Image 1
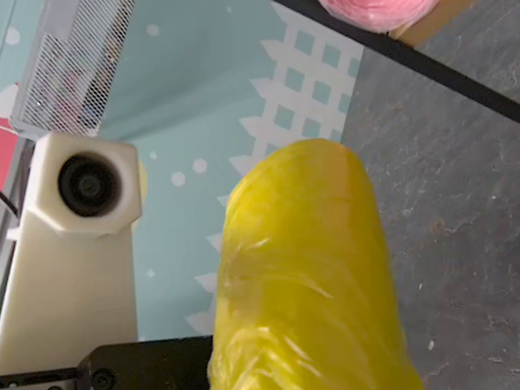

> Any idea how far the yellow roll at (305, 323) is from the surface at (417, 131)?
~49.7 cm
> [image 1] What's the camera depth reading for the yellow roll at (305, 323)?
~8.8 cm
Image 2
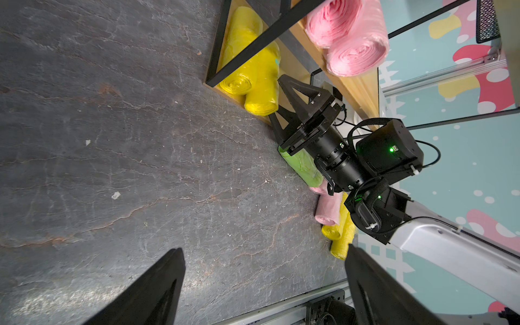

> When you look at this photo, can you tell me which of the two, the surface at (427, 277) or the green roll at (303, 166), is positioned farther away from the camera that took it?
the surface at (427, 277)
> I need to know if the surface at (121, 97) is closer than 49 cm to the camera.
yep
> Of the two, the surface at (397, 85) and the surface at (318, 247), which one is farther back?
the surface at (397, 85)
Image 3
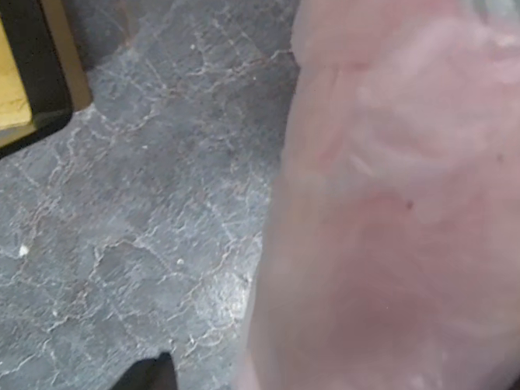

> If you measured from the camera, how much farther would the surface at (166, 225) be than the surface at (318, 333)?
~6.7 cm
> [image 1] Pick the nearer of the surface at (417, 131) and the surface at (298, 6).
the surface at (298, 6)
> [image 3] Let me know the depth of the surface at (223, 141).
~13.8 cm
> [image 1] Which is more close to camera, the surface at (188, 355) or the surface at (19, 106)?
the surface at (188, 355)
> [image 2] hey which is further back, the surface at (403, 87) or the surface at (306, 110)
the surface at (403, 87)
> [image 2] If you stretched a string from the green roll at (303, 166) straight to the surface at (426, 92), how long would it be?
~70.7 cm
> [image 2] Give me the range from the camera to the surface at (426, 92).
~72.7 cm
